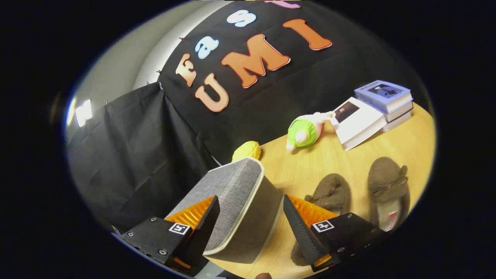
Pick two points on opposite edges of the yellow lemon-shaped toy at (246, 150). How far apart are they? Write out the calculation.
True span ≈ 13.9 cm
Edges: (234, 151), (260, 149)
Span in pixels = √((260 - 234)² + (151 - 149)²) = 26 px
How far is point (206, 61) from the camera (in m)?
0.72
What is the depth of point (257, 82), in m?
0.69
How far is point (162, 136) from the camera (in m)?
0.97
